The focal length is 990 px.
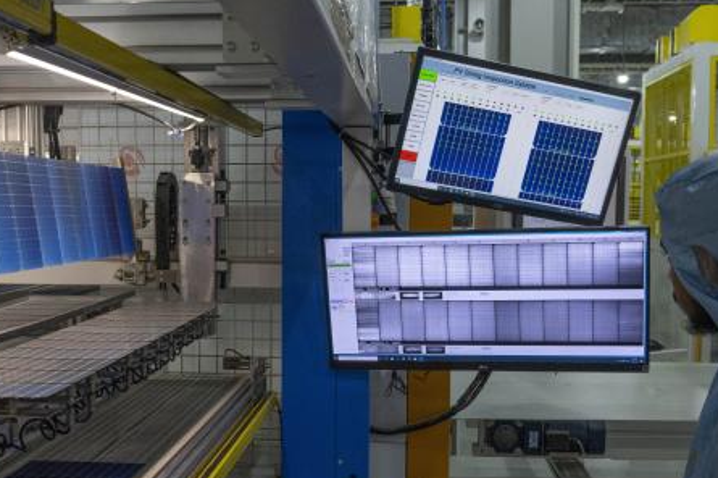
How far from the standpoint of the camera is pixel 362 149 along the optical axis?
336 centimetres

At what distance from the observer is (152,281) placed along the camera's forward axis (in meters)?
5.59

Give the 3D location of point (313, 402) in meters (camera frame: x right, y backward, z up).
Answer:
(-0.16, -3.41, -0.57)

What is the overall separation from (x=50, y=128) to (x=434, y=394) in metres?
3.84

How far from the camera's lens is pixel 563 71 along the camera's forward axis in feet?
18.3

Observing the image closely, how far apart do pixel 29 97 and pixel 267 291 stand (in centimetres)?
185

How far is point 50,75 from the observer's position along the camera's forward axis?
4.56 metres

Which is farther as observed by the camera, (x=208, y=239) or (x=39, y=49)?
(x=208, y=239)

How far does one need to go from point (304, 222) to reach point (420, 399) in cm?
73

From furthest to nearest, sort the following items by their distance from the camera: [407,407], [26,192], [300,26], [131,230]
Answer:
[131,230] > [26,192] > [407,407] > [300,26]

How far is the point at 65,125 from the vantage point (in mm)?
7290

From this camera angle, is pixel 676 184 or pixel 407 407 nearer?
pixel 676 184

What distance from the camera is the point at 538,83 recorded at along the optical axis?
290cm

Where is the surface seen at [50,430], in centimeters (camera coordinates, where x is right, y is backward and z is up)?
(-86, -270, -53)

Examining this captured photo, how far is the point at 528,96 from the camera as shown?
9.53 ft

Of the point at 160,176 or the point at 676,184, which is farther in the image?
the point at 160,176

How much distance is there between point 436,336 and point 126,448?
1139mm

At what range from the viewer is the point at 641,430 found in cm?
420

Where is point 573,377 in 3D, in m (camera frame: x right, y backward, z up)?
(0.96, -4.49, -0.62)

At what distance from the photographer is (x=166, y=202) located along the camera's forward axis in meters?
5.22

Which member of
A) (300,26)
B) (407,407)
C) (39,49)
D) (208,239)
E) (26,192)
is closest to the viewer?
(300,26)

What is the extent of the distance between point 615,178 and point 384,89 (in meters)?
0.84

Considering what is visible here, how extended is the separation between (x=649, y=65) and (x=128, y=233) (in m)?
11.8
